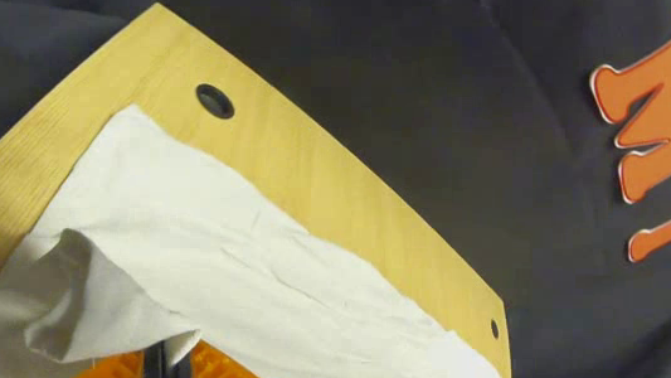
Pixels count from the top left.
Question: what is distance of the point at (199,305) to the camera
Answer in inches. Just the number.
Answer: 11.6

Question: camera to the point at (275,198) distance pls
Answer in inches. Just the number.
Answer: 18.7

Question: Quick one: depth of the point at (338,281) in inches? Just the number.
Answer: 17.8

Question: Between the point at (262,30) and the point at (164,276), how far is it in inches? Just the number.
Answer: 17.6

Question: Let me know the depth of the point at (262,30). Answer in inches. Just the number.
Answer: 22.1

Question: which one is more distant the point at (18,11) or the point at (164,276)
Answer: point at (18,11)

Question: does the point at (286,289) sit further than 9 in away from the lens
Answer: yes

Question: how far is the point at (338,281) from the point at (18,11) in real life
Answer in inches. Just the number.
Answer: 22.3

